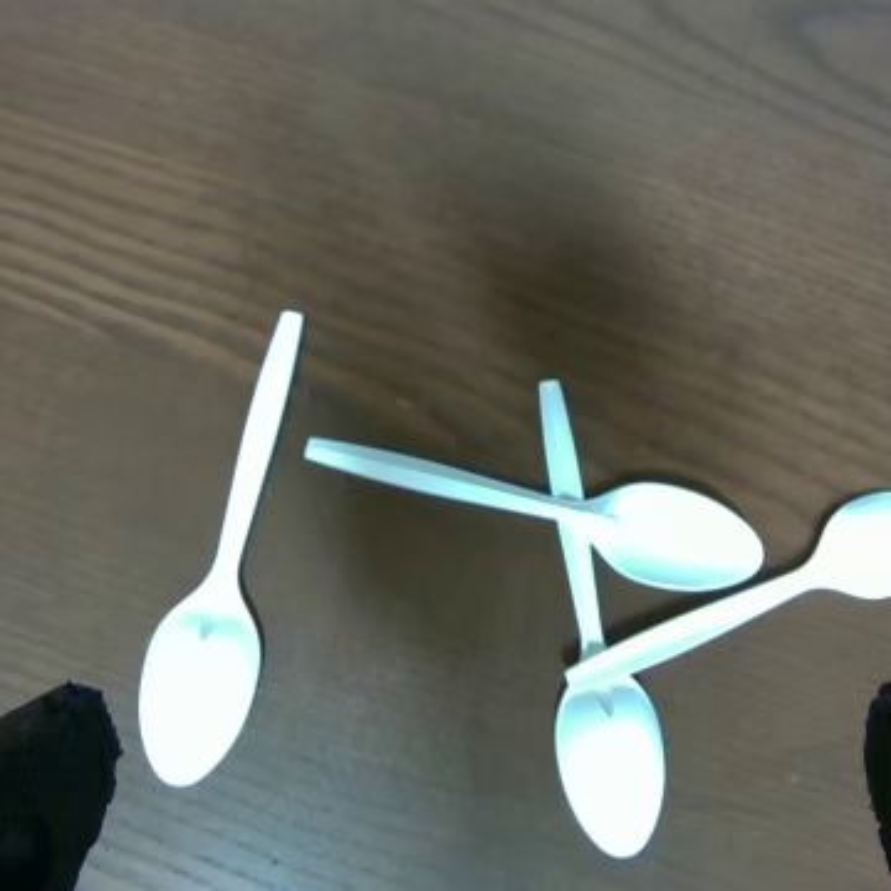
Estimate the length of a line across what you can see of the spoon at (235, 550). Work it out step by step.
Real size ~ 17.0 cm
Opposite edges: (169, 784), (302, 317)
Size in the image = sqrt((302 - 169)**2 + (784 - 317)**2) = 486 px
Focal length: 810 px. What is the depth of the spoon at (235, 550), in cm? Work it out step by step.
Depth = focal length * real size / size in the image = 810 * 17.0 / 486 = 28.3 cm
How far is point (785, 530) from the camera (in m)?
0.309
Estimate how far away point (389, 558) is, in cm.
28.9
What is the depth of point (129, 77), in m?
0.333
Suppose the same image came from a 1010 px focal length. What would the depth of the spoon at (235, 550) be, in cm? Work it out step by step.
Depth = focal length * real size / size in the image = 1010 * 17.0 / 486 = 35.3 cm
